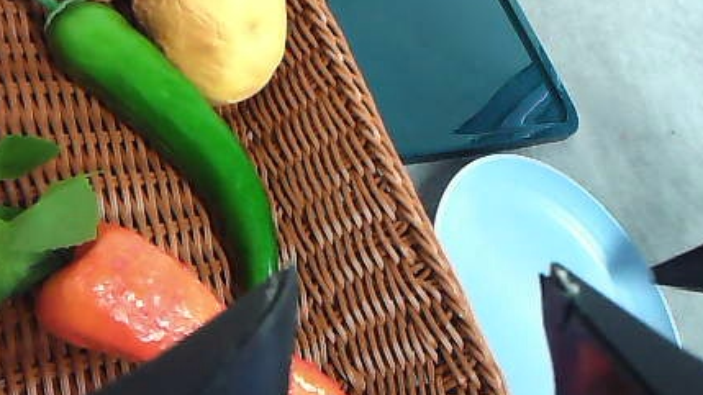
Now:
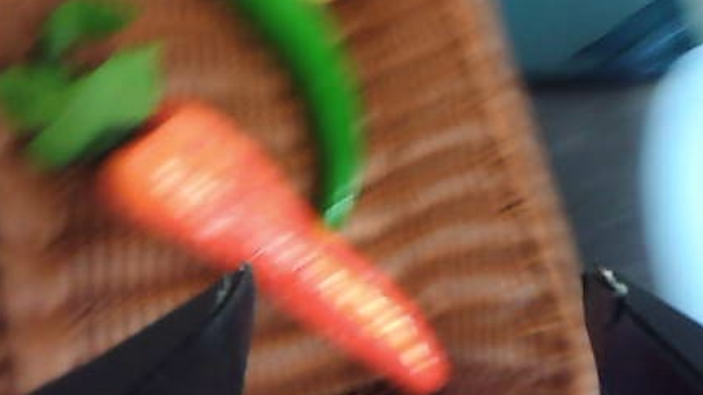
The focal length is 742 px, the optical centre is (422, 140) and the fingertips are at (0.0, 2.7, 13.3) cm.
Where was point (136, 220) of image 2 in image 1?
[83, 336]
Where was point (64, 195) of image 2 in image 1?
[1, 328]
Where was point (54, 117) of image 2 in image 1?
out of view
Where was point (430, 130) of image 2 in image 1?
[335, 216]
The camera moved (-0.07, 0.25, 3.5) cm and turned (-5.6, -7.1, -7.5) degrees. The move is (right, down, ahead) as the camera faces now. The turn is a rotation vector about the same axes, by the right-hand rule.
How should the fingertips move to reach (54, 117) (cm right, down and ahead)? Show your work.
Match in image 1: out of view, so can't triangulate
Depth ≈ 19.5 cm
Right of the camera = (x - centre x) · depth / focal length = (54 - 422) · 19.5 / 742 = -9.7 cm
Down from the camera = (y - centre y) · depth / focal length = (117 - 140) · 19.5 / 742 = -0.6 cm
From the fingertips = (right, down, depth) - fingertips = (-9.7, -0.6, 19.5) - (0.0, 2.7, 13.3) = (-9.7, -3.3, 6.2) cm
Between the fingers? no
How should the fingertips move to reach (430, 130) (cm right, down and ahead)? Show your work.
Match in image 1: (335, 216)
Lens distortion: small
Corrected for the turn = (335, 216) rotated by (5.6, 7.1, 7.5) degrees = (423, 137)
Disparity in x = 423 - 430 = -7 px, too small to triangulate
Depth ≈ 30.8 cm
Right of the camera = (x - centre x) · depth / focal length = (430 - 422) · 30.8 / 742 = 0.3 cm
Down from the camera = (y - centre y) · depth / focal length = (130 - 140) · 30.8 / 742 = -0.4 cm
From the fingertips = (right, down, depth) - fingertips = (0.3, -0.4, 30.8) - (0.0, 2.7, 13.3) = (0.3, -3.1, 17.5) cm
Between the fingers? no
